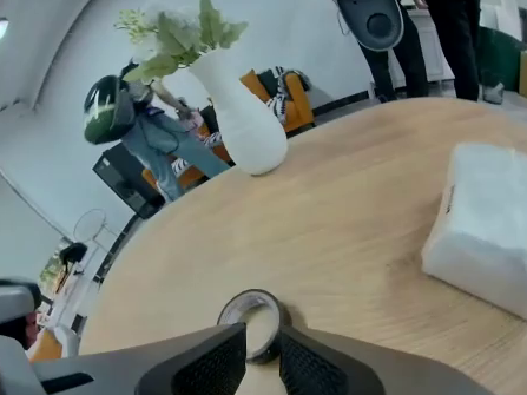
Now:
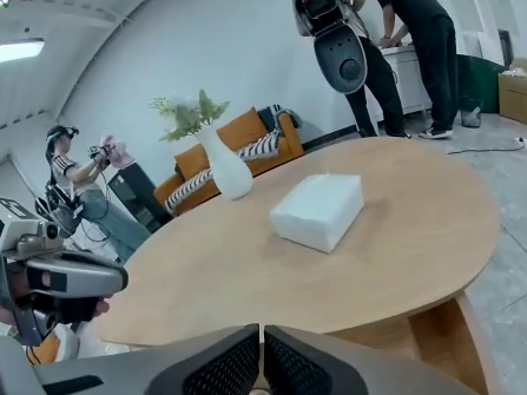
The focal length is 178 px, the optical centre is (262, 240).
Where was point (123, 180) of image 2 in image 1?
[108, 163]
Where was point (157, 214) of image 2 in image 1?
[149, 197]
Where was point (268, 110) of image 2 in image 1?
[269, 73]
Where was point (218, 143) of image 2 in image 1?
[235, 83]
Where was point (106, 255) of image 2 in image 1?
[99, 247]
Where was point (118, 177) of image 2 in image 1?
[103, 160]
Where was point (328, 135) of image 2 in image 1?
[337, 101]
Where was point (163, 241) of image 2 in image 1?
[151, 241]
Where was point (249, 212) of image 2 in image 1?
[300, 200]
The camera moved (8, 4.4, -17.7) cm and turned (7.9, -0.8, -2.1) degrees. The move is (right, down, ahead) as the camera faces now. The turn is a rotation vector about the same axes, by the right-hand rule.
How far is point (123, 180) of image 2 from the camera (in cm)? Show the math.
Same point in image 1: (108, 163)
Lens distortion: too large to triangulate
Depth by eye ~ 196.3 cm
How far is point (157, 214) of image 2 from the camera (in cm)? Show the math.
Same point in image 1: (149, 197)
Lens distortion: too large to triangulate
Depth by eye ~ 237.9 cm
